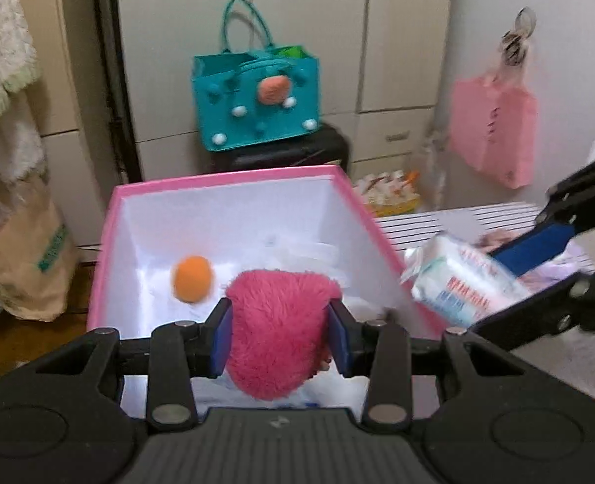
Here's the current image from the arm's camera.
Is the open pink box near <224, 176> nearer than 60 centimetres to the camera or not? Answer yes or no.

yes

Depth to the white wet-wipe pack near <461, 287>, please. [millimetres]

~126 millimetres

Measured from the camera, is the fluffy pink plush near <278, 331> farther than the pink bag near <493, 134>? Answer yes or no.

no

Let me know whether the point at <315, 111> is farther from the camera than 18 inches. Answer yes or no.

yes

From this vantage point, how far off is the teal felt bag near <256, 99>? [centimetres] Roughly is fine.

~77 centimetres

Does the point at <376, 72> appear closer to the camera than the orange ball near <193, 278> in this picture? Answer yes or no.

no

